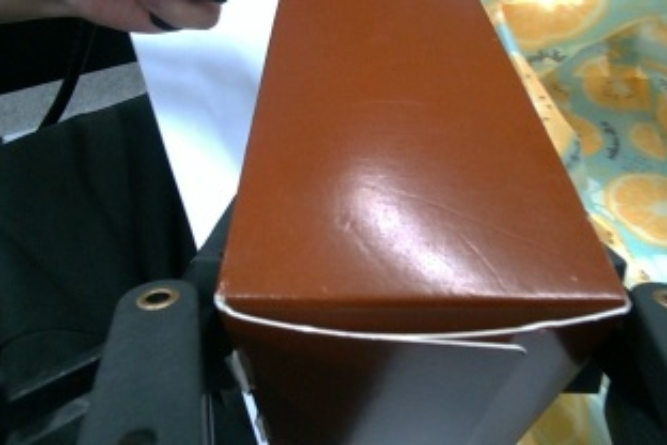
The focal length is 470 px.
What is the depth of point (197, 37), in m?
0.376
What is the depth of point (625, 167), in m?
0.261
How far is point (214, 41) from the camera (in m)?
0.371
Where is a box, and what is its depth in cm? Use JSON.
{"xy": [407, 157], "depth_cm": 8.0}
